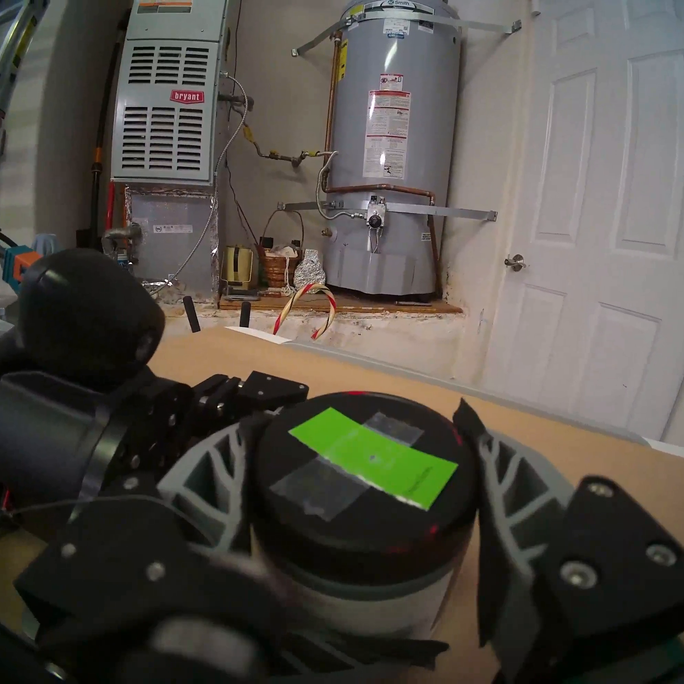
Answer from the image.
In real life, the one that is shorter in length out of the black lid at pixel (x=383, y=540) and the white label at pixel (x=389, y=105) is the black lid.
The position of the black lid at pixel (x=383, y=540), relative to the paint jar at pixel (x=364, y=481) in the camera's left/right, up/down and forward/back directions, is 0.2 inches right, 0.3 inches down and 0.6 inches back.
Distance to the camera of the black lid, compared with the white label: closer.
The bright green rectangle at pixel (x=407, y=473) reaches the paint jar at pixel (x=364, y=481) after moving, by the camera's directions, 0.5 inches left, 0.0 inches down and 0.1 inches back.
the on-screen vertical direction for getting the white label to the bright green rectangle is down
